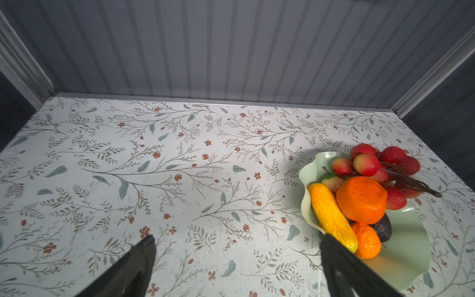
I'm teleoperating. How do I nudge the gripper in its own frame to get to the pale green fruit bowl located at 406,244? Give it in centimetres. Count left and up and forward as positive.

(-29.3, -18.0, 12.2)

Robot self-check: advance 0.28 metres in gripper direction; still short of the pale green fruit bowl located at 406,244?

no

